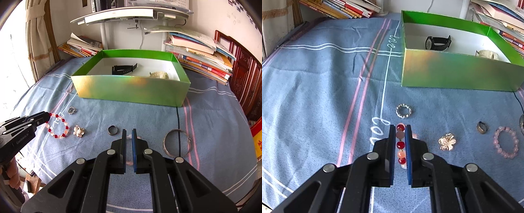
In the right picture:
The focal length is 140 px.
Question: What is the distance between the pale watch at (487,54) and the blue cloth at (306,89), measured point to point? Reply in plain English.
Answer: roughly 41.3 centimetres

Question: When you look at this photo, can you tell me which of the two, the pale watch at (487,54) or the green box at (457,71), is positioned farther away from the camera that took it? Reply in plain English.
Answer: The pale watch is the farther one.

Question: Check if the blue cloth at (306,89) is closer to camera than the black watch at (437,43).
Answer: Yes

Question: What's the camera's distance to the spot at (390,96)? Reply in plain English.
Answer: 22.5 centimetres, roughly.

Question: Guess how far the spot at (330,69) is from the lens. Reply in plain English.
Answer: 25.2 centimetres or so.

